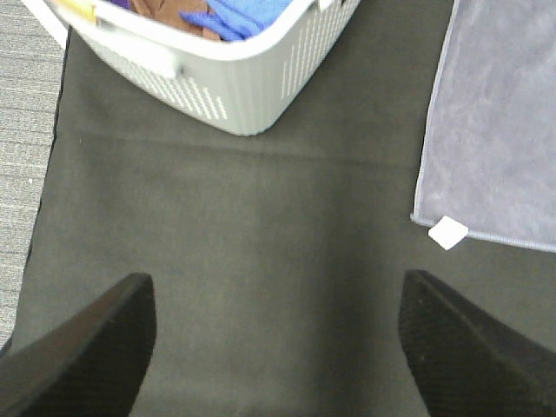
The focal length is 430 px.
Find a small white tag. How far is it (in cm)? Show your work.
Pixel: (448, 232)
Edges: (437, 242), (459, 222)
Size in the image = sqrt((459 - 437)**2 + (242 - 222)**2) = 30 px
True size ~ 3.0 cm
Depth = focal length * true size / size in the image = 430 * 3.0 / 30 = 43.0 cm
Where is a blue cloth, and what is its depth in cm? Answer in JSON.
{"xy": [238, 19], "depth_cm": 42.4}
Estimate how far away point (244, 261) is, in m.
0.431
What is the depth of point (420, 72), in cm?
48.3
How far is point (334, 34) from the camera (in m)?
0.444
